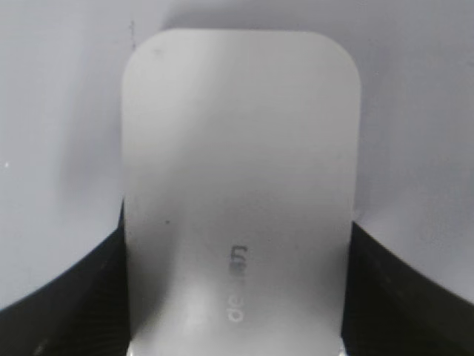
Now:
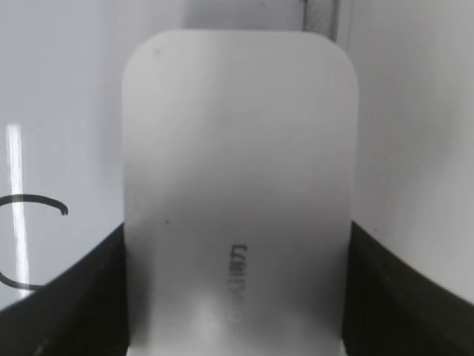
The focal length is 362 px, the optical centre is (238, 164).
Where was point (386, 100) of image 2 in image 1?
out of view
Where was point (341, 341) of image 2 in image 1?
moved
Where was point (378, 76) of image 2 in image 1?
out of view
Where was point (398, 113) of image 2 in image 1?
out of view
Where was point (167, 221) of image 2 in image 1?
moved
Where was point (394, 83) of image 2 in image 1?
out of view
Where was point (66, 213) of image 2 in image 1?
out of view
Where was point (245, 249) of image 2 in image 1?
moved
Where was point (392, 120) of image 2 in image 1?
out of view
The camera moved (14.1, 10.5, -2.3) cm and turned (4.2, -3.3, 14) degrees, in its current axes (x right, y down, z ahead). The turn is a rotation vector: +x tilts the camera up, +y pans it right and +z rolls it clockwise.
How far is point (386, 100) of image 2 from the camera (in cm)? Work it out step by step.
Same point in image 1: out of view, so can't triangulate
Depth ~ 15.5 cm
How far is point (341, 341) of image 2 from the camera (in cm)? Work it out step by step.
Same point in image 1: it moved, so can't triangulate
Depth ~ 10.3 cm
